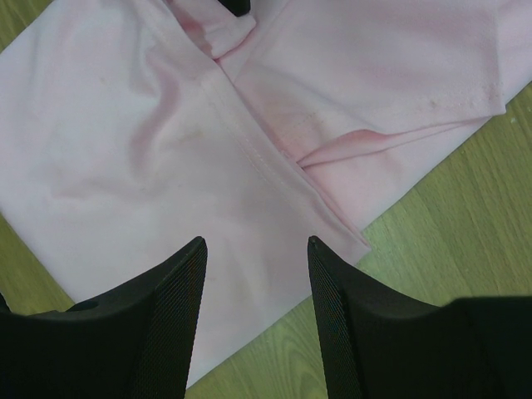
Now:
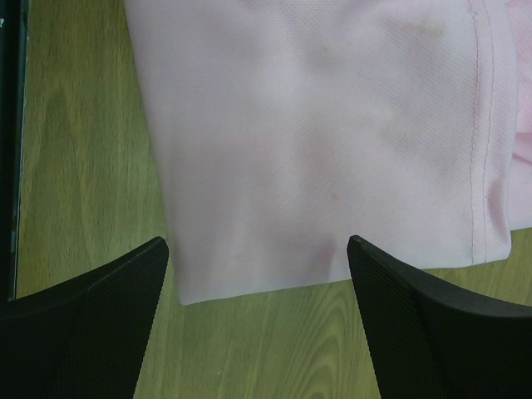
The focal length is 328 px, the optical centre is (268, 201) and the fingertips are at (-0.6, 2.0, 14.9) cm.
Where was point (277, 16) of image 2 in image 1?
[95, 192]
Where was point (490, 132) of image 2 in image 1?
[274, 175]
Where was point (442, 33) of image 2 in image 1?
[201, 131]
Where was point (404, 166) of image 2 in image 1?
[246, 226]
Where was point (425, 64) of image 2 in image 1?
[208, 155]
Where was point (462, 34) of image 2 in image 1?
[212, 124]
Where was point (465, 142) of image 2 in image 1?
[267, 190]
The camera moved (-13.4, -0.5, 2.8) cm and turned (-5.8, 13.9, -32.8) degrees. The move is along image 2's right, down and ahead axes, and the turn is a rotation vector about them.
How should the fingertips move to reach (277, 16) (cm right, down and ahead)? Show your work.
In image 1: (95, 192)
Lens distortion: small
Without the rotation = (95, 192) rotated by (5.8, -13.9, 32.8) degrees = (26, 19)
Shift in x = 26 − 277 = -251 px
Pixels from centre = 26 − 268 = -242 px
Depth = (focal length × move right − pixels from centre × move ahead) / shift = (328 × (-13.4) − (-242) × 2.8) / (-251) = (-4395.2 − (-677.6)) / (-251) = -3717.6 / (-251) = 14.8 cm
Right of the camera ≈ 0.4 cm
Down from the camera ≈ -8.5 cm
From the fingertips = (right, down, depth) − fingertips = (0.4, -8.5, 14.8) − (-0.6, 2.0, 14.9) = (1.0, -10.5, -0.1) cm
If I closed now, would that point be between the fingertips? no
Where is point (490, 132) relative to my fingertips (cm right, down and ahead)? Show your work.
In image 1: (274, 175)
Lens distortion: small
Without the rotation = (274, 175) rotated by (5.8, -13.9, 32.8) degrees = (220, 127)
Shift in x = 220 − 490 = -270 px
Pixels from centre = 220 − 268 = -48 px
Depth = (focal length × move right − pixels from centre × move ahead) / shift = (328 × (-13.4) − (-48) × 2.8) / (-270) = (-4395.2 − (-134.4)) / (-270) = -4260.8 / (-270) = 15.8 cm
Right of the camera ≈ 10.9 cm
Down from the camera ≈ -3.4 cm
From the fingertips = (right, down, depth) − fingertips = (10.9, -3.4, 15.8) − (-0.6, 2.0, 14.9) = (11.5, -5.4, 0.9) cm
If I closed now, would that point be between the fingertips? no
